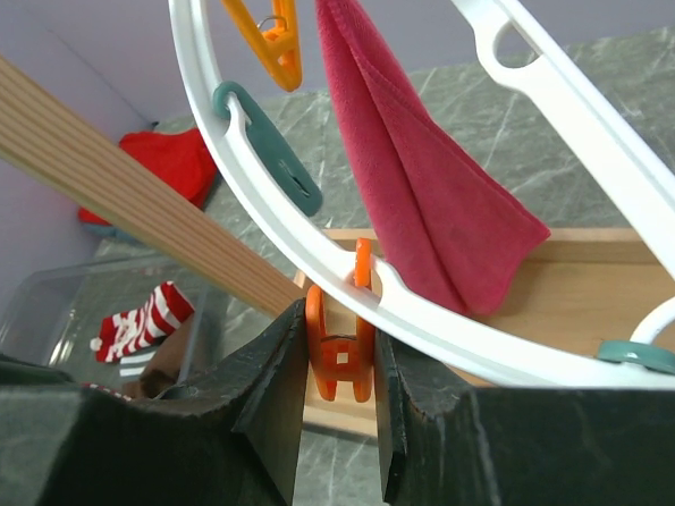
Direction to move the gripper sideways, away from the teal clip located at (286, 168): right.
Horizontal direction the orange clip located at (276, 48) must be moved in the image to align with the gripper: right.
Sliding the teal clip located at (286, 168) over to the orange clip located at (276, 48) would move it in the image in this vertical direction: up.
